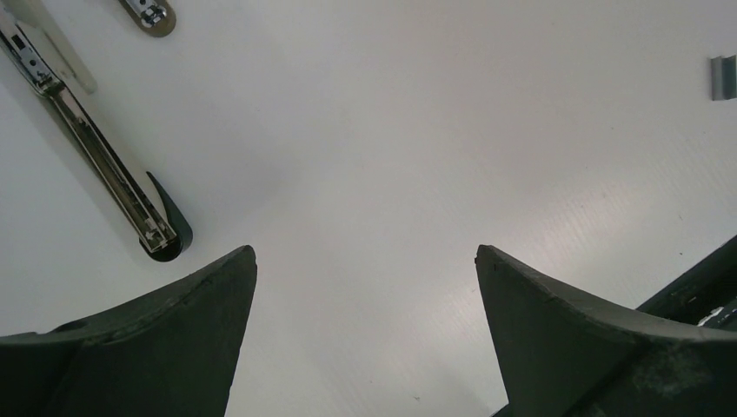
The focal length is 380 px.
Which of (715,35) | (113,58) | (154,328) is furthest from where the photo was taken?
(715,35)

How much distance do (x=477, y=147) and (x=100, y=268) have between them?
1.002 feet

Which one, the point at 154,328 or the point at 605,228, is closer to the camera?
the point at 154,328

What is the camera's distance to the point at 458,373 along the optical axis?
0.988 feet

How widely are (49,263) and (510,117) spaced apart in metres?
0.372

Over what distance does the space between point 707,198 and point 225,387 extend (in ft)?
1.244

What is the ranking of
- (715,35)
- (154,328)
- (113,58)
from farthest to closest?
(715,35) → (113,58) → (154,328)

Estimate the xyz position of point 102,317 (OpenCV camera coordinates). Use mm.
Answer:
(-58, 23, 80)

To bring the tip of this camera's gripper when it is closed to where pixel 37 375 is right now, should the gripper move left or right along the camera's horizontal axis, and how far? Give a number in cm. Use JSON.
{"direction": "left", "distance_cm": 4.5}

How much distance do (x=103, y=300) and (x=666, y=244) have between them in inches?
17.74

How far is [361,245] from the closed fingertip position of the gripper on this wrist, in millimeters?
144

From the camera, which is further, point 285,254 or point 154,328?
point 285,254

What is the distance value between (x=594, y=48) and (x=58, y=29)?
1.343ft

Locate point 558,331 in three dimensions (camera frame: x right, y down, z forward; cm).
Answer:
(4.3, 2.7, 8.6)

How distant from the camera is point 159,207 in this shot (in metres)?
0.265

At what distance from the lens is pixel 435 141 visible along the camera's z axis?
0.960 feet

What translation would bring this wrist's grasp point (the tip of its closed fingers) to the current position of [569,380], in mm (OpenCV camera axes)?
(45, 20, -68)

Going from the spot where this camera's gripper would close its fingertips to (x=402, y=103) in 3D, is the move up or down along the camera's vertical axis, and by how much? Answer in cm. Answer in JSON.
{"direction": "up", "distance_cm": 10.1}

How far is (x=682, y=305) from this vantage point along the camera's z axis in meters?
0.311

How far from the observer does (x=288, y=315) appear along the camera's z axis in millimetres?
292

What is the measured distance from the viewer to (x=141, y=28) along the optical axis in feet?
0.897

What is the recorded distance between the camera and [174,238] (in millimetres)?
262

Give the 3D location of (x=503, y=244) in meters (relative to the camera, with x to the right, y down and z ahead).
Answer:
(0.105, 0.026, 0.299)

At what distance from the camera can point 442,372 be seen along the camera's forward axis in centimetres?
30.1

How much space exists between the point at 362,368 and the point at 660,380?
26.5 centimetres

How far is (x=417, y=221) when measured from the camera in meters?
0.295
